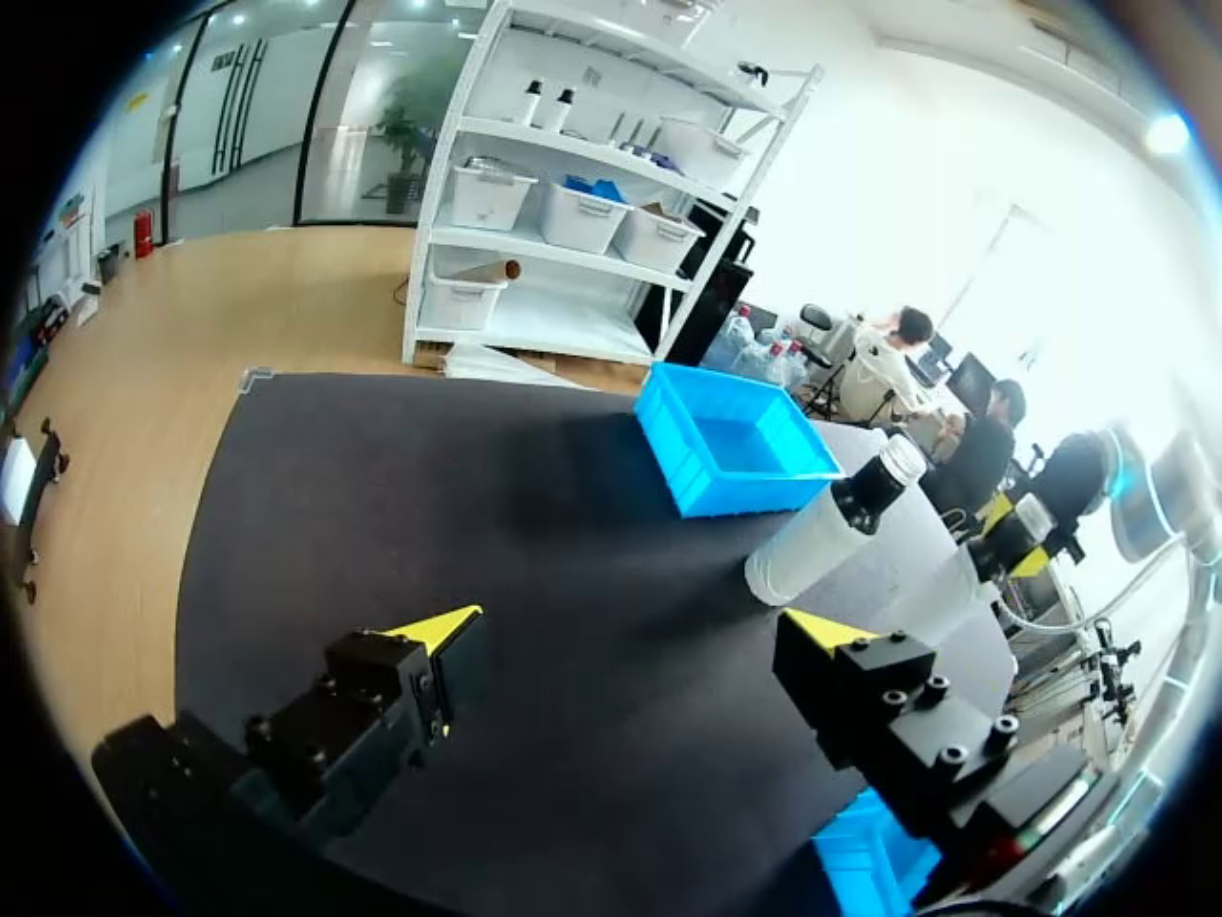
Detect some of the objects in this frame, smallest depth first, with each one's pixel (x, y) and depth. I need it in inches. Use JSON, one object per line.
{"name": "white bottle", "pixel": [846, 514], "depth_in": 11.5}
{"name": "blue plastic tray", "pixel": [722, 444], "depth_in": 20.2}
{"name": "white storage bin", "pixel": [484, 197], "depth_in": 41.8}
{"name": "white metal shelf", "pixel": [610, 155], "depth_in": 42.0}
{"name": "white storage bin", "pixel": [707, 157], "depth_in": 44.4}
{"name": "white storage bin", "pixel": [569, 218], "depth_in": 46.8}
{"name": "white metal shelf", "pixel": [524, 241], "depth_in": 47.0}
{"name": "white storage bin", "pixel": [447, 302], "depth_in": 51.4}
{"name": "brown cardboard tube", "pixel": [506, 270], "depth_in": 51.7}
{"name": "white storage bin", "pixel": [650, 239], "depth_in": 52.3}
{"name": "white metal shelf", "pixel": [524, 318], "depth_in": 63.6}
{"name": "white bottle", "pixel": [737, 331], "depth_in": 77.1}

